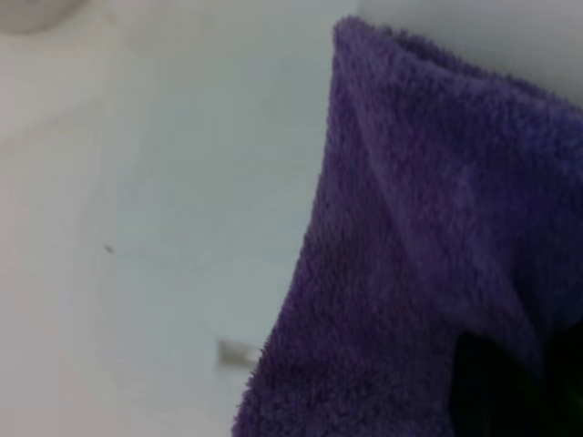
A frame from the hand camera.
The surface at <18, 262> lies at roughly 16.4 cm from the camera.
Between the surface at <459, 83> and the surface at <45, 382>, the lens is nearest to the surface at <459, 83>.
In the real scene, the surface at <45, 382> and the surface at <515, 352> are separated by 13.1 cm, point to point.
